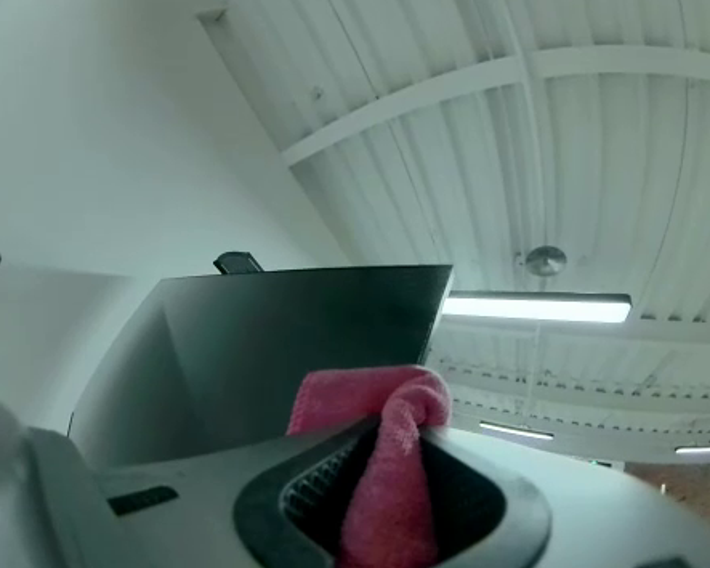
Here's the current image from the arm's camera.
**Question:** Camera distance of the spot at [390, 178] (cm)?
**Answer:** Depth: 143.4 cm.

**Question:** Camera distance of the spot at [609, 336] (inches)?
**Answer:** That's 45.2 in.

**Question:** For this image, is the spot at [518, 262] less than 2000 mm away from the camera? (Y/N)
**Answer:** Y

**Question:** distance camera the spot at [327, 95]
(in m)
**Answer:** Roughly 1.222 m from the viewpoint.

